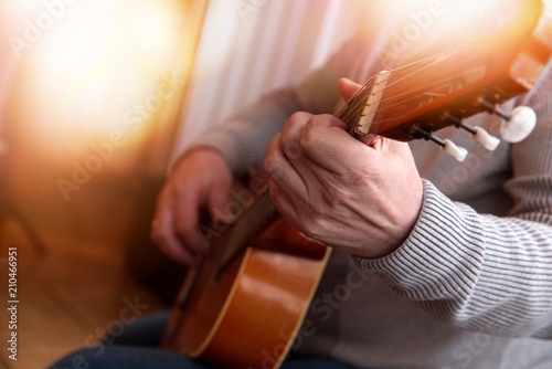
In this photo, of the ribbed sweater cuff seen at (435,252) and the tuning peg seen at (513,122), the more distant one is the ribbed sweater cuff.
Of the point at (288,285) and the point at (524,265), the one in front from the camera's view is the point at (524,265).
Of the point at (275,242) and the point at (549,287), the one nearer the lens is the point at (549,287).
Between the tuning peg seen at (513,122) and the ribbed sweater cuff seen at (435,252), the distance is 16.6cm.
